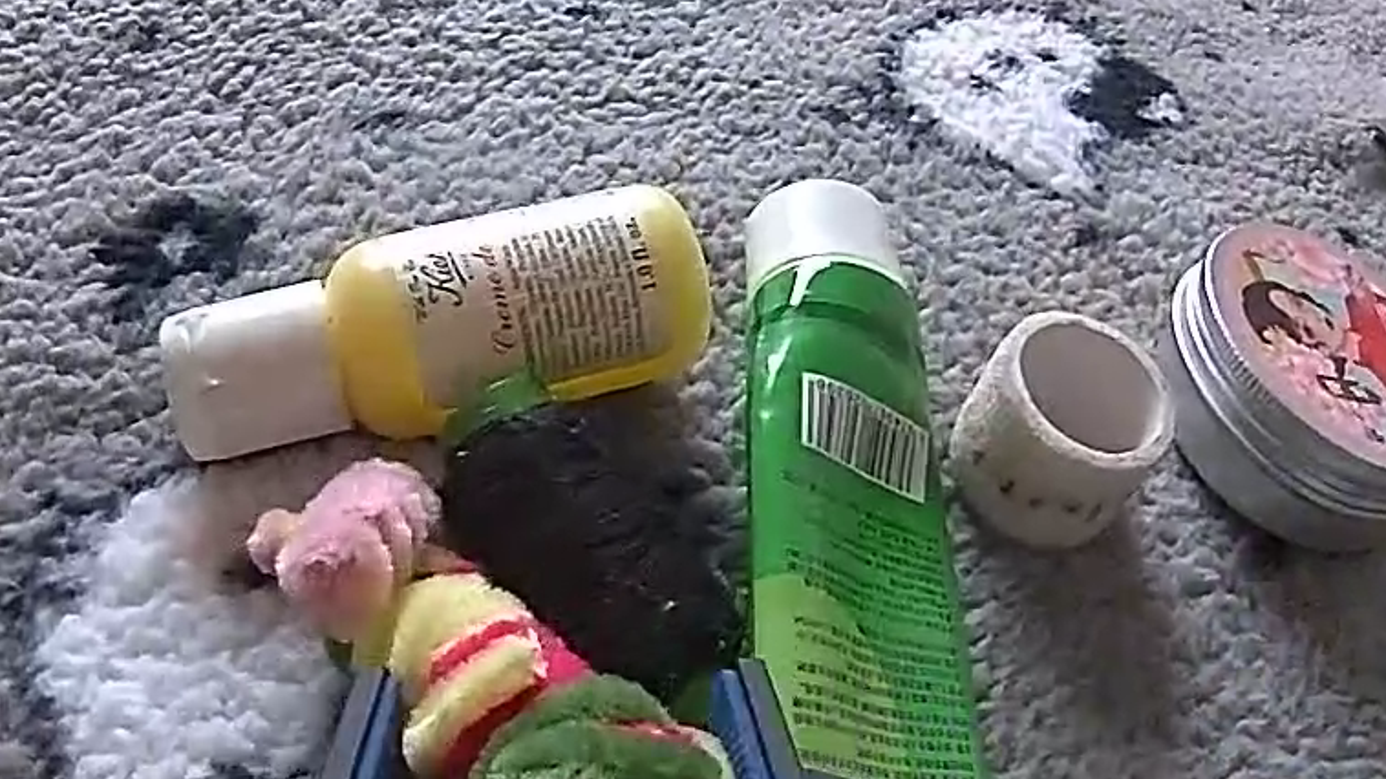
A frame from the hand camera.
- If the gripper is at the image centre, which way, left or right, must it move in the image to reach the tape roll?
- right
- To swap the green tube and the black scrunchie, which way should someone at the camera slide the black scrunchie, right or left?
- right
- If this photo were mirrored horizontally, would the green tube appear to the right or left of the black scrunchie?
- left
